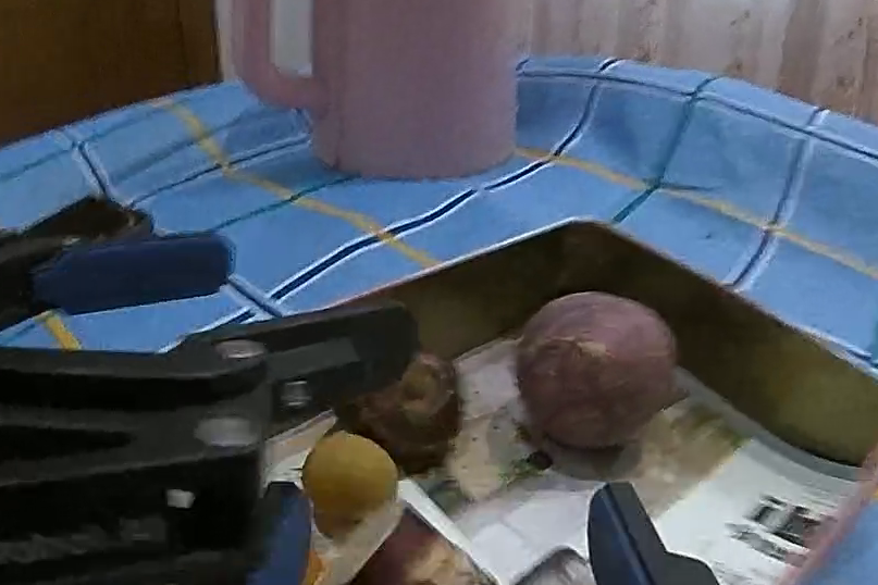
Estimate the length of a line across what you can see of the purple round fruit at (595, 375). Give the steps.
Real size ≈ 5.0 cm
Endpoints: (516, 383), (677, 368)
Size in pixels = √((677 − 516)² + (383 − 368)²) = 162 px
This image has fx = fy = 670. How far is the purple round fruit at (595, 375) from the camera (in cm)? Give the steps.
Depth = focal length × real size / size in pixels = 670 × 5.0 / 162 = 20.7 cm
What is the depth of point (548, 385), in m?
0.197
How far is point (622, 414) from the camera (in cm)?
19.4
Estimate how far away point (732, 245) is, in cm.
33.9
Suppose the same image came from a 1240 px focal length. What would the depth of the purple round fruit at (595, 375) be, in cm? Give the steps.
Depth = focal length × real size / size in pixels = 1240 × 5.0 / 162 = 38.3 cm
